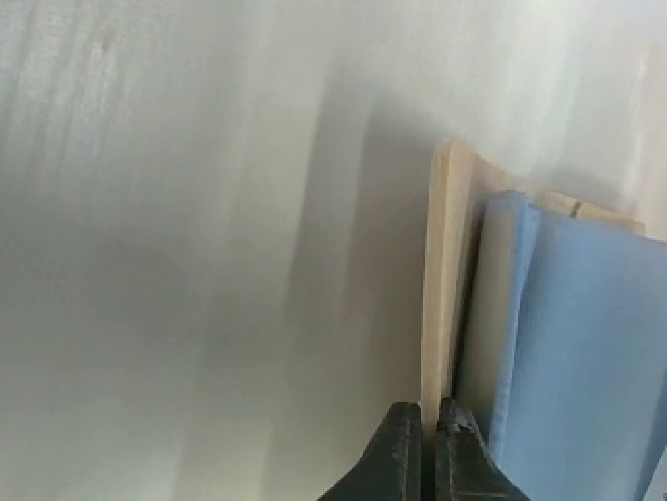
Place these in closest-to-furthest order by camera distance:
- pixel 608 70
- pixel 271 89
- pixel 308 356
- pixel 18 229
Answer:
1. pixel 18 229
2. pixel 271 89
3. pixel 308 356
4. pixel 608 70

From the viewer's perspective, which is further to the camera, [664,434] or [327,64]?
[664,434]

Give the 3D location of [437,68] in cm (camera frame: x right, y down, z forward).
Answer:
(2.2, -3.8, 16.3)

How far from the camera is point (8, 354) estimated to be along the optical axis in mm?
115

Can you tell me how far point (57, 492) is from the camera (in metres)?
0.125

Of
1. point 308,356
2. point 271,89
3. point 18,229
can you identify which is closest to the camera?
point 18,229

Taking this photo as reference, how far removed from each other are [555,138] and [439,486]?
0.432 feet

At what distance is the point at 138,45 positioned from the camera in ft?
0.383

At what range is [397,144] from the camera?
16.0cm

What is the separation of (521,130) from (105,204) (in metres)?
0.110

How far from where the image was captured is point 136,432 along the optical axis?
5.24 inches

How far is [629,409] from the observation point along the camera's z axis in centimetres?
16.5

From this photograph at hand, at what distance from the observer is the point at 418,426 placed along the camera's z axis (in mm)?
124

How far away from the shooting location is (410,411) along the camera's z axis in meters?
0.133

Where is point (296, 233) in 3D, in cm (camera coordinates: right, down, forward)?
(-0.7, -0.3, 14.7)

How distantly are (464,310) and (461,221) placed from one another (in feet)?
0.059

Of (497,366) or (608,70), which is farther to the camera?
(608,70)

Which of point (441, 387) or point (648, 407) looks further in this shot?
point (648, 407)

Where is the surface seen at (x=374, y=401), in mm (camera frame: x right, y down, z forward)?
(10, 36, 177)

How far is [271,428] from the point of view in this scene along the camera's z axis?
6.13 inches

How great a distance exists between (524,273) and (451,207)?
23mm

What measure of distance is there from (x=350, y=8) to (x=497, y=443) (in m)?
0.084

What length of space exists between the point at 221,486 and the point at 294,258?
0.156 ft
